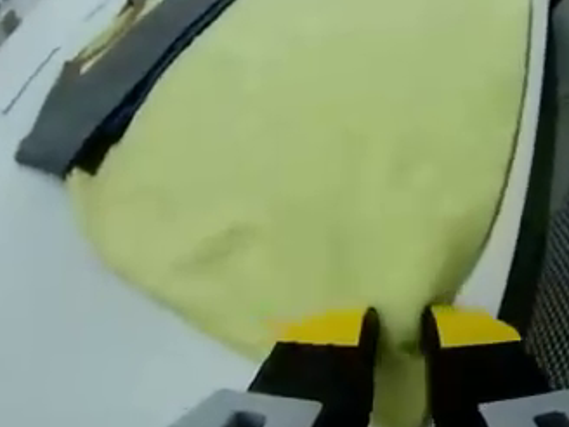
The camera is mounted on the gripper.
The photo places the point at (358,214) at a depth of 147 mm.
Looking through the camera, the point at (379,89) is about 175 mm away.
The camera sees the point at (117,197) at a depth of 204 mm.
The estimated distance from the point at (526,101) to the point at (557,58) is 49 mm.
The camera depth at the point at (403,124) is 160 mm.
